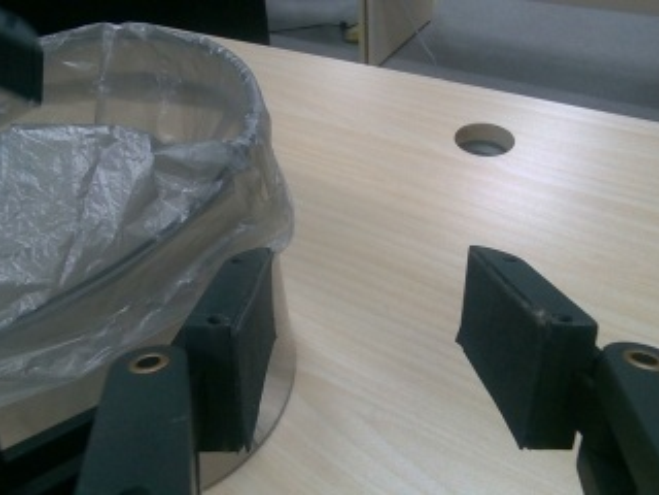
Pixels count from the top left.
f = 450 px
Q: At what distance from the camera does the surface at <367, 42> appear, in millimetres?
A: 1720mm.
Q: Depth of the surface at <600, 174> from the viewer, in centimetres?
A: 34.3cm.
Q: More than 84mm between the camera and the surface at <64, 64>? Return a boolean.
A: True
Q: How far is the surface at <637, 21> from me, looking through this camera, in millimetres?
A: 1943mm.
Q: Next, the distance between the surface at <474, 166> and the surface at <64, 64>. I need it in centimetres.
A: 28.8cm.
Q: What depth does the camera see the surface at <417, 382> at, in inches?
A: 9.5in.
